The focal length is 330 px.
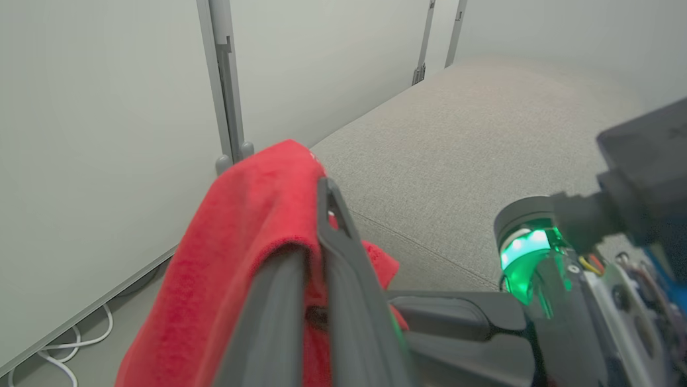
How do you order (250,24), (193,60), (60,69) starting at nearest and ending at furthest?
(60,69) < (193,60) < (250,24)

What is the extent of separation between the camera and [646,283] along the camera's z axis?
0.106 m

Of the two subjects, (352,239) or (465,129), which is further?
(465,129)

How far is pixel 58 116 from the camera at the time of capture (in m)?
0.440

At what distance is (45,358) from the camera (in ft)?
1.913

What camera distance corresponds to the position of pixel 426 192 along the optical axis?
47.8 centimetres

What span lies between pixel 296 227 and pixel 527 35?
1.464 m

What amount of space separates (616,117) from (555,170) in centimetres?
34.1

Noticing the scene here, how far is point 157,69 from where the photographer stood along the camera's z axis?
0.538 meters

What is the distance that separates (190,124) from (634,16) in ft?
4.399

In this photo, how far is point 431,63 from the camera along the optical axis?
151.2 cm

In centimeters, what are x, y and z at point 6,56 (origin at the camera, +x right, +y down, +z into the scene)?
(-43.6, -17.5, 36.1)

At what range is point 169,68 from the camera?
55.5 centimetres

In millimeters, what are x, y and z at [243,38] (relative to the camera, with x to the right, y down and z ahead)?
(-214, -336, 663)

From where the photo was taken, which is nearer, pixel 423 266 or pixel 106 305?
pixel 423 266

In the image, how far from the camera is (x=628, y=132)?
8.2 cm

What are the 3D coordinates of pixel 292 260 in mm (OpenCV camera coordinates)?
(-12, 15, 75)

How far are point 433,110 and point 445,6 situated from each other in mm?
919

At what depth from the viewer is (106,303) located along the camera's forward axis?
0.690 metres

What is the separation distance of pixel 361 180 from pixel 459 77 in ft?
1.920

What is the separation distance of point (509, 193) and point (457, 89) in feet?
1.380

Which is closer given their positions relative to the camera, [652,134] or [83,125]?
[652,134]

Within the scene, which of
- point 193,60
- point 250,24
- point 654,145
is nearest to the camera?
point 654,145
